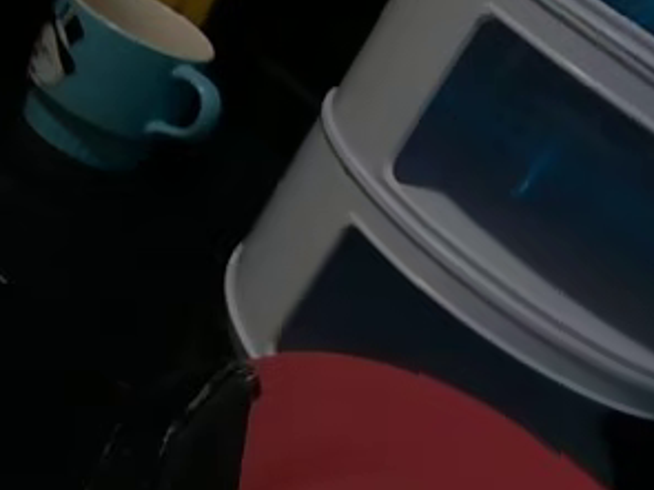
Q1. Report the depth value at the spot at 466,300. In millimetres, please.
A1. approx. 332 mm

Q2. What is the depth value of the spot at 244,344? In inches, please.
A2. approx. 15.7 in

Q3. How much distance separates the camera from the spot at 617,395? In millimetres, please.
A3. approx. 340 mm

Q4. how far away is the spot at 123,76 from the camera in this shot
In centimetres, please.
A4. approx. 46.1 cm

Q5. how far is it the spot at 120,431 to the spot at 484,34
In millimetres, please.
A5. approx. 277 mm

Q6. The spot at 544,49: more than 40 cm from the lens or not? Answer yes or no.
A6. no

